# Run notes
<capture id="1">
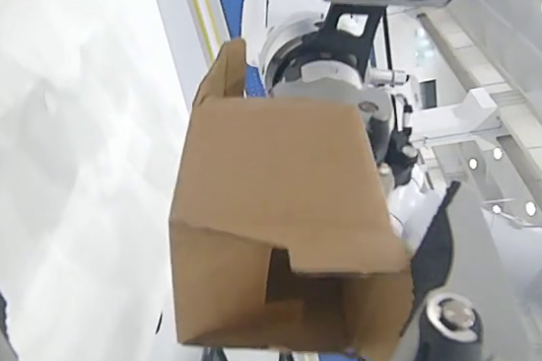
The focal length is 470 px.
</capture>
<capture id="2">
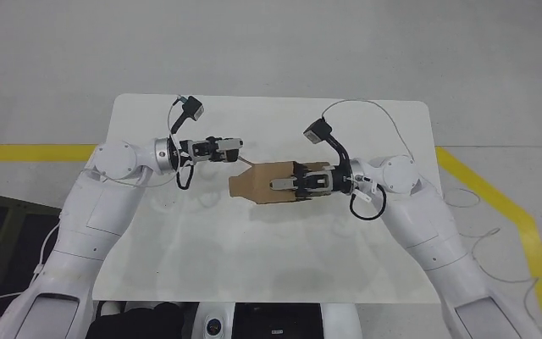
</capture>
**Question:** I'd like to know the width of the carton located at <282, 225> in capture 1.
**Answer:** 3.1 in

